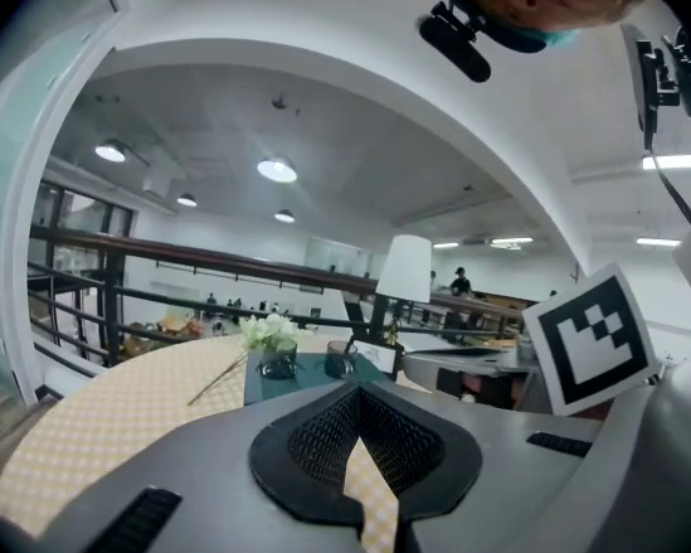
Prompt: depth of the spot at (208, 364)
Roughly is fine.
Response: Maybe 314mm.

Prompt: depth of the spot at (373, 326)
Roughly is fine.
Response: Maybe 909mm.

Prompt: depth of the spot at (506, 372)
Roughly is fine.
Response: Maybe 91mm.

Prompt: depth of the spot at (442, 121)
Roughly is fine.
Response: Maybe 986mm.

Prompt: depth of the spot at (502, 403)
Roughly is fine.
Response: Maybe 89mm.

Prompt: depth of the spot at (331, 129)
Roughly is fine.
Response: Maybe 2524mm.

